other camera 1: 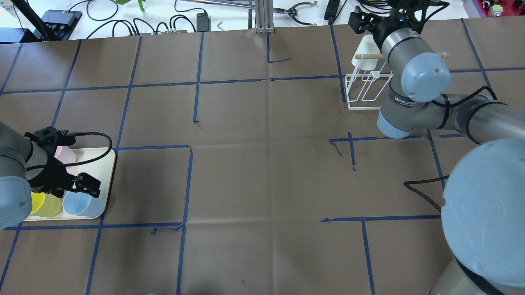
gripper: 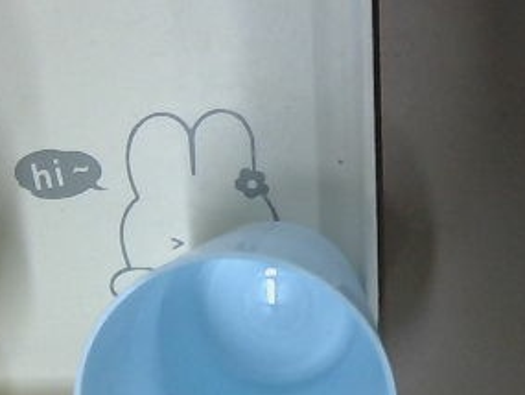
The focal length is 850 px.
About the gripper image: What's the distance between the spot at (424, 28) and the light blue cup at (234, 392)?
126 millimeters

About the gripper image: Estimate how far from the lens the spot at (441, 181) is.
266 millimeters

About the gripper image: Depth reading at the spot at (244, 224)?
276 millimeters

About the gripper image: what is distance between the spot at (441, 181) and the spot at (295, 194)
46 millimeters

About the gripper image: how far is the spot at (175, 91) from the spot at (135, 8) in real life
28 millimeters

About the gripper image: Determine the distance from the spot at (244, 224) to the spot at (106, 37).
72 millimeters

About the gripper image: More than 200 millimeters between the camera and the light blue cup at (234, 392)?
yes

